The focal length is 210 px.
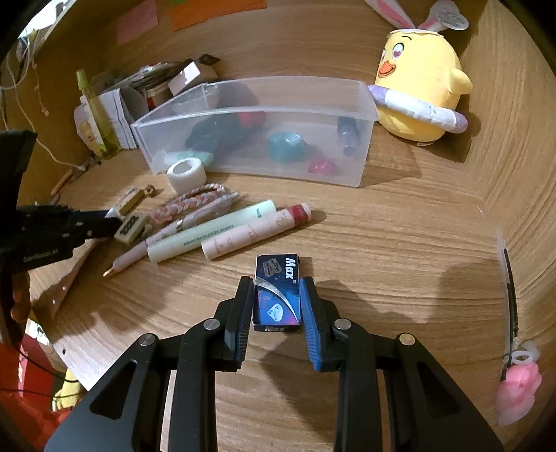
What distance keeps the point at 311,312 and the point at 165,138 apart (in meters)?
0.224

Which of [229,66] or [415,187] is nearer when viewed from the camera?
[415,187]

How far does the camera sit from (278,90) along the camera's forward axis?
0.874 feet

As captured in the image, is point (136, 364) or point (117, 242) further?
point (117, 242)

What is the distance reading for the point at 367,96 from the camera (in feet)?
0.561

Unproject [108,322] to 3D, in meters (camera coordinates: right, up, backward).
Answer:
(-0.133, -0.073, -0.122)

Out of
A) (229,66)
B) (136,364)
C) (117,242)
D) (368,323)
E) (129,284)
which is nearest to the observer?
(136,364)

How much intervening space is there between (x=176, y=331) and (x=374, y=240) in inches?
6.12

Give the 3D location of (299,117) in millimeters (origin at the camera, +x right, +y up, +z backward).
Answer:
(20, 89, -151)

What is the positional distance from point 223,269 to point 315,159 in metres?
0.120

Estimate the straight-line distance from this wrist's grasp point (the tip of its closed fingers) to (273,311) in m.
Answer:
0.017

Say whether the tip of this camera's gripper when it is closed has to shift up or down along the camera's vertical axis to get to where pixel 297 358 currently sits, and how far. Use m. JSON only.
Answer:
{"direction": "down", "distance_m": 0.034}

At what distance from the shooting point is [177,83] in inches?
11.82

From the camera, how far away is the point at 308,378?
9.6 cm

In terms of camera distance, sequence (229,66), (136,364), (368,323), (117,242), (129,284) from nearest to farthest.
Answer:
(136,364), (368,323), (129,284), (117,242), (229,66)

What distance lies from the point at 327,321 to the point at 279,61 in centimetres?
41.9

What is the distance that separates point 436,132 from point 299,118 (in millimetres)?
196

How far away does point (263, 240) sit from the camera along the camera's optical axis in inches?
6.35

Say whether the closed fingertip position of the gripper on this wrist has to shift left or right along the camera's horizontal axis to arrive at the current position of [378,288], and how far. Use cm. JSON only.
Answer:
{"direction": "right", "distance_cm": 6.8}

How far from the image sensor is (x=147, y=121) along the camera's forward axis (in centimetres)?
20.6

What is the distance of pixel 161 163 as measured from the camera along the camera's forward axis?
23.5cm

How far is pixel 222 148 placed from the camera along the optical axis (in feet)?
0.646

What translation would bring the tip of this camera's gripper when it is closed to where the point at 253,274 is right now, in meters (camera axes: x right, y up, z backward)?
(-0.015, 0.007, -0.015)

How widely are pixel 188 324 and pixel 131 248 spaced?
101 mm

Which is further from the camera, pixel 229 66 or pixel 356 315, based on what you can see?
pixel 229 66

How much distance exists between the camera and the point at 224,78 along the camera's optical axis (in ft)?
1.147

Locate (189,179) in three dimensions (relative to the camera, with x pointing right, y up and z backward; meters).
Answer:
(-0.083, 0.051, -0.197)
